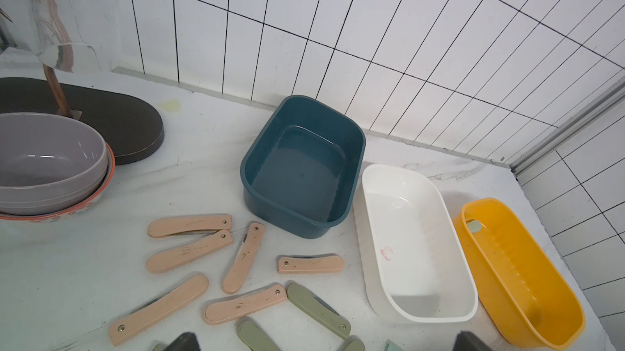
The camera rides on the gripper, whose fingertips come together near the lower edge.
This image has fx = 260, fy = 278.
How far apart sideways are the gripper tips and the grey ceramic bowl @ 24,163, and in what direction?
31.8 centimeters to the left
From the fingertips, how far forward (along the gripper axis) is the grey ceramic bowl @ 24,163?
20.5 centimeters
